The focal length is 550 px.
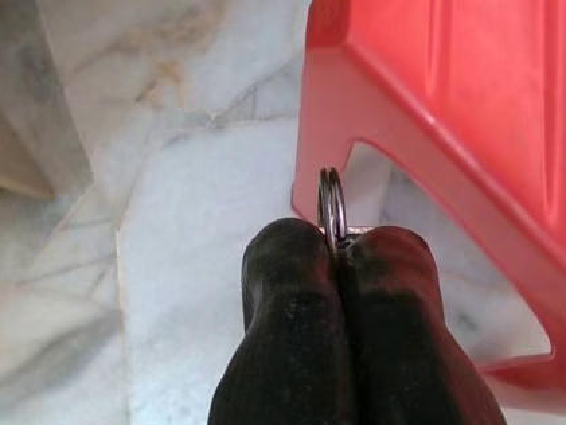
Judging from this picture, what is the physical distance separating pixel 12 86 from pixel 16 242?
23.2 centimetres

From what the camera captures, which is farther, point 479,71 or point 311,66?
point 311,66

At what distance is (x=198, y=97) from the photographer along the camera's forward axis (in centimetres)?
71.7

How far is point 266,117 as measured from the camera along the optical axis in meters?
0.693

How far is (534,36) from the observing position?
22.8 cm

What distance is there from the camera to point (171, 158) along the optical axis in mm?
703

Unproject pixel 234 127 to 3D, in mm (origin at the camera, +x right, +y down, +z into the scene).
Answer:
(-61, -108, 699)

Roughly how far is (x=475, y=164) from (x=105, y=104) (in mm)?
622

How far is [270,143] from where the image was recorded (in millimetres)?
685

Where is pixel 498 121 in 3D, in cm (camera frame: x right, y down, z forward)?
(8.8, -3.7, 22.2)

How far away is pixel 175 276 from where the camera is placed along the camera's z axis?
66.9cm

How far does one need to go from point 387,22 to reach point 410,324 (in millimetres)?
199

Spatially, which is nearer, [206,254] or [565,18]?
[565,18]

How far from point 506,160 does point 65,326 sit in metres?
0.607

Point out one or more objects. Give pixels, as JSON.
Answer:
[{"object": "key ring", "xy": [331, 206]}]

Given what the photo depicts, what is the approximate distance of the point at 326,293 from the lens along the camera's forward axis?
0.070 meters

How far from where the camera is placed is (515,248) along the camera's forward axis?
0.226 meters

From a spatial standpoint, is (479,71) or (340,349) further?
(479,71)
